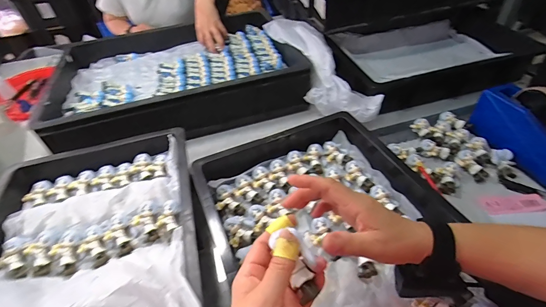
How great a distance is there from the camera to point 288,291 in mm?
266

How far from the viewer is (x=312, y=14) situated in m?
0.774

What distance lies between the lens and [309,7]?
785mm

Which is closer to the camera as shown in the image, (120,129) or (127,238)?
(127,238)

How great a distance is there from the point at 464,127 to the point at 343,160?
24.0cm

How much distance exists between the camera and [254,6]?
6.452 feet

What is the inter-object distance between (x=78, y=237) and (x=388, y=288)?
1.462 feet

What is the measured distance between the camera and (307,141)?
1.850 feet

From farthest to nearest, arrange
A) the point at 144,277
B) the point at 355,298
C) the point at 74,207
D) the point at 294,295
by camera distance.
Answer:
the point at 74,207
the point at 355,298
the point at 144,277
the point at 294,295

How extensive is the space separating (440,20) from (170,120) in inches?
25.37

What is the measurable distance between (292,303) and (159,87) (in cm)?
59.7

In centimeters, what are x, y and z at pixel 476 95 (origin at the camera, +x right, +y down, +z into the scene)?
(41.5, -11.9, 61.4)

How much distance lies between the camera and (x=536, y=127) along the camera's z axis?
0.432 m

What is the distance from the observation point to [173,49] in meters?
0.876

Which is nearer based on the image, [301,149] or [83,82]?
[301,149]

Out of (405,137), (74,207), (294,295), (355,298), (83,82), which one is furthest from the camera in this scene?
(83,82)

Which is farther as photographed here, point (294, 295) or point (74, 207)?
point (74, 207)

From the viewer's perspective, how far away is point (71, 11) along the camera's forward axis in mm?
1928

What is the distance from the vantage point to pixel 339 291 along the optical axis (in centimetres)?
39.0

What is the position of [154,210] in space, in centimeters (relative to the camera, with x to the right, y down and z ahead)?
(-18.8, 9.0, 47.6)

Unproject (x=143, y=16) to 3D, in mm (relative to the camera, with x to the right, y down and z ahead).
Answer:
(-489, -520, 1116)

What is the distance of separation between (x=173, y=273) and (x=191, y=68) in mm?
542

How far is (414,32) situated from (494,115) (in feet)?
1.012
